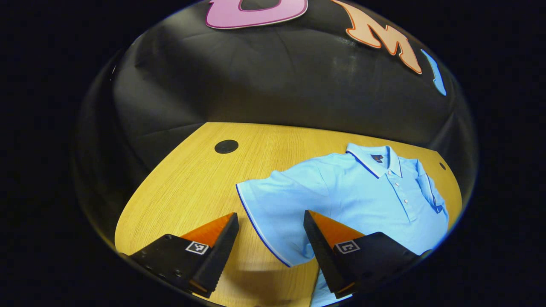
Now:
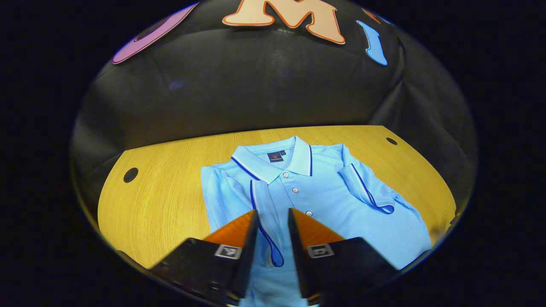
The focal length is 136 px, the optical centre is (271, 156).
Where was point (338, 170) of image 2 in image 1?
[416, 177]
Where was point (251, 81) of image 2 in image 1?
[362, 91]
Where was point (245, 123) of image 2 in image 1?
[348, 125]
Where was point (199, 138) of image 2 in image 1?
[306, 129]
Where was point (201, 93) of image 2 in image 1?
[322, 88]
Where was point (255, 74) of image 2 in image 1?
[365, 86]
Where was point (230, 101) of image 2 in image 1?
[343, 103]
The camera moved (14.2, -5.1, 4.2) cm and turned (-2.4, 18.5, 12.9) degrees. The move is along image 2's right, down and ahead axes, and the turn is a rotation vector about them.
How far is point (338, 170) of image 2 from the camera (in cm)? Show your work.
Match in image 1: (416, 177)
Lens distortion: too large to triangulate
Estimated depth ≈ 22.9 cm
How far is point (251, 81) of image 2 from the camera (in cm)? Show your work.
Match in image 1: (362, 91)
Lens distortion: too large to triangulate
Estimated depth ≈ 26.3 cm
